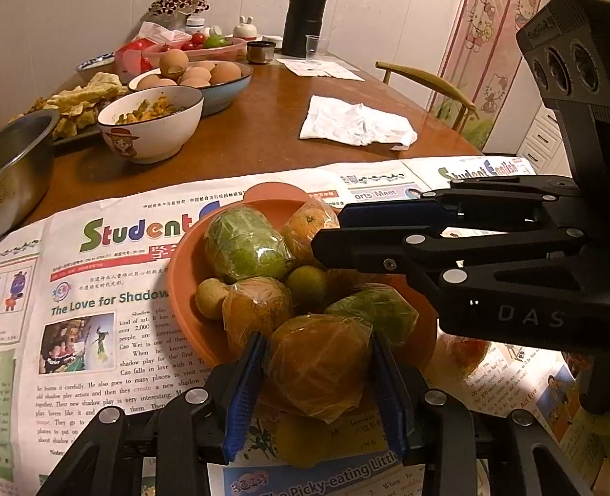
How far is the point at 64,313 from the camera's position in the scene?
0.15m

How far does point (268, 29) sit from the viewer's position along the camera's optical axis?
925 millimetres

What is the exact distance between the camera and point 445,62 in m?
1.34

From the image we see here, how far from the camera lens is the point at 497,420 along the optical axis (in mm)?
63

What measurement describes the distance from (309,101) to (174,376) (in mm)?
436

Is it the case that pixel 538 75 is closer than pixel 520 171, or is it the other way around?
pixel 538 75

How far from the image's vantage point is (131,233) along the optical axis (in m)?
0.19

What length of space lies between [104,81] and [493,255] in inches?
22.27

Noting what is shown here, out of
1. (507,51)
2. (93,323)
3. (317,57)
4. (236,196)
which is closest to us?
(93,323)

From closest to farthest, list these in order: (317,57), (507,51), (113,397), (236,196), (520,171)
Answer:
(113,397) < (236,196) < (520,171) < (317,57) < (507,51)

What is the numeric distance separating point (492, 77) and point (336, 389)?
2.29 metres

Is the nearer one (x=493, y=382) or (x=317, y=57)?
(x=493, y=382)

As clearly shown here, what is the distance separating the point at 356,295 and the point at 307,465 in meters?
0.08

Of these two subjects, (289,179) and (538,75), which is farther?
(289,179)

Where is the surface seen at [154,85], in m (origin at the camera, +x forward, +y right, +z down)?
(0.325, -0.203, -0.221)

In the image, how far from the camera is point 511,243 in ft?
0.25

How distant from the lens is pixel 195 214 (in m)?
0.22

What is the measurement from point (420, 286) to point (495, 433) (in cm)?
5.3

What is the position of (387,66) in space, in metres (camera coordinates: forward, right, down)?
(1.092, 0.347, -0.788)

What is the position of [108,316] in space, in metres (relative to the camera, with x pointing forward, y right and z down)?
(0.151, -0.120, 0.039)

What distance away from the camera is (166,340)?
5.89 inches

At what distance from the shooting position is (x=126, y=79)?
1.519 ft

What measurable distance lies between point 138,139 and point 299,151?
16.7 cm
